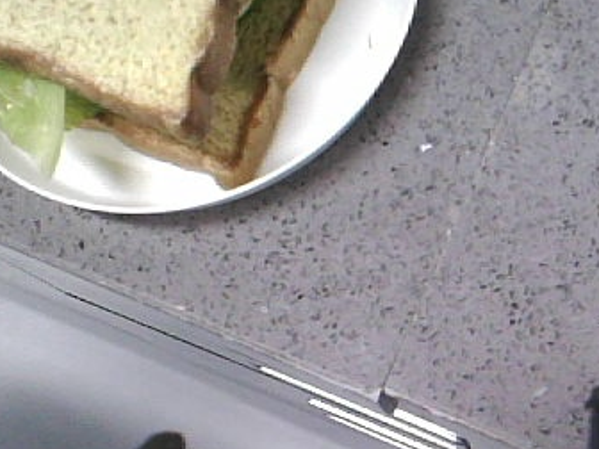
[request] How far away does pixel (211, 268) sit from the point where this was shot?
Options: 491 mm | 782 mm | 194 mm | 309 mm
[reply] 309 mm
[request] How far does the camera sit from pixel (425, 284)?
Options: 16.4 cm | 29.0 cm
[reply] 29.0 cm
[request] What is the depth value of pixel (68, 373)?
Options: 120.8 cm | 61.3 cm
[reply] 120.8 cm
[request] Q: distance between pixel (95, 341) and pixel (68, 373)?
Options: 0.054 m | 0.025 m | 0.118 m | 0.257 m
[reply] 0.054 m
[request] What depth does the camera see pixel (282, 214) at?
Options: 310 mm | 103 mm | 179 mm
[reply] 310 mm
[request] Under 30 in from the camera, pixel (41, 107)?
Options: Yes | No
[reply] Yes
